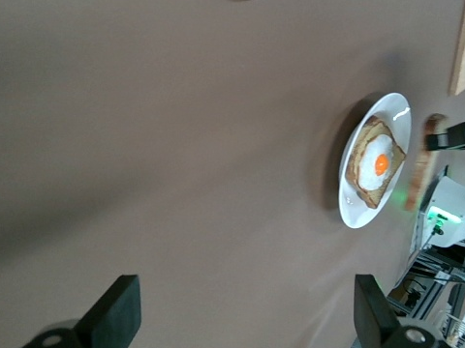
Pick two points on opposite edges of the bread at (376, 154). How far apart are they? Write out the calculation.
Real size ≈ 10.9 cm
Edge pixels: (356, 191), (390, 130)
Size in pixels = √((390 − 356)² + (191 − 130)²) = 70 px
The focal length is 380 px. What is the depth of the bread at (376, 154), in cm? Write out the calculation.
Distance from the camera = focal length × real size / size in pixels = 380 × 10.9 / 70 = 59.2 cm
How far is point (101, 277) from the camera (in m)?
0.30
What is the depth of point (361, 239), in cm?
72.5
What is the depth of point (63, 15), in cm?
22.6
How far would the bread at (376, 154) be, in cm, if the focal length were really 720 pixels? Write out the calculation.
Distance from the camera = focal length × real size / size in pixels = 720 × 10.9 / 70 = 112.1 cm
